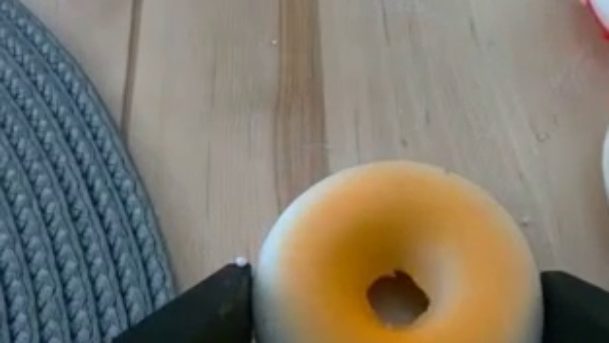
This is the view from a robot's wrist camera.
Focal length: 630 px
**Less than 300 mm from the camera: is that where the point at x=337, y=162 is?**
Yes

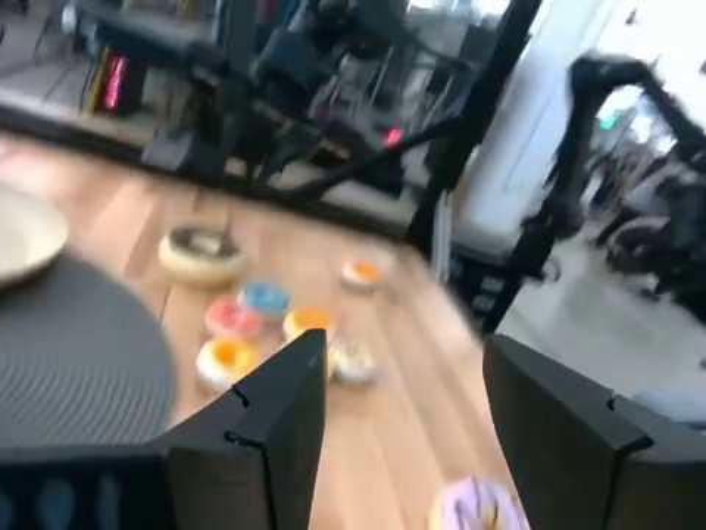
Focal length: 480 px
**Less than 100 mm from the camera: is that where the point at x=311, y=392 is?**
Yes

